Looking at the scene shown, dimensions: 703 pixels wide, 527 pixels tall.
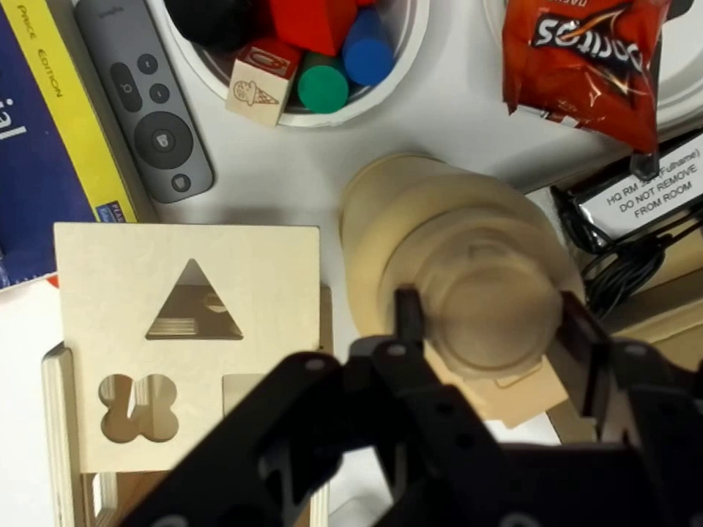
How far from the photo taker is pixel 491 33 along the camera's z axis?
38.2 centimetres

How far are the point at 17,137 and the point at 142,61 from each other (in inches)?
3.57

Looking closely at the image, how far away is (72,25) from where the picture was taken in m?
0.35

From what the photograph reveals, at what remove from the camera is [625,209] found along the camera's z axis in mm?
379

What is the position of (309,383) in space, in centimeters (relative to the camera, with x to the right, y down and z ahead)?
(-0.9, 2.5, 11.1)

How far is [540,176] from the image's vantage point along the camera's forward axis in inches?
16.02

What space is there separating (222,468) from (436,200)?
14.0cm

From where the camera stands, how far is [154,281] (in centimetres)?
27.8

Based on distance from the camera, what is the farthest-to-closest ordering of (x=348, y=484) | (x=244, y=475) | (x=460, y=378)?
(x=348, y=484) → (x=460, y=378) → (x=244, y=475)

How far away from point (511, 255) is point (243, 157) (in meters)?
0.28

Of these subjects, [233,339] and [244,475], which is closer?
[244,475]

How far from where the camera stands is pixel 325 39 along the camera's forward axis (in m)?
0.31

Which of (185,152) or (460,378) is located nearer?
(460,378)

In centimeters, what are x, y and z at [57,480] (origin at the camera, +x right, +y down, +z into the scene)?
(-15.3, 11.4, 29.1)

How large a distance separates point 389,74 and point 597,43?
0.431ft

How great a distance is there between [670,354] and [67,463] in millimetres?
397

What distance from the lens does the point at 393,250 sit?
0.680 ft

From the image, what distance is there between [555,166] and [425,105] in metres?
0.11

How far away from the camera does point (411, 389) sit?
104 millimetres

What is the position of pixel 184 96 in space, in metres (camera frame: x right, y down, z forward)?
(-0.116, -0.116, 0.382)

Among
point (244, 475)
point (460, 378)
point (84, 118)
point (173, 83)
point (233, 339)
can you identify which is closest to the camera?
point (244, 475)

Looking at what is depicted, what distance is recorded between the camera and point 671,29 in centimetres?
38.6

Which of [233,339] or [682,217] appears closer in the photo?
[233,339]
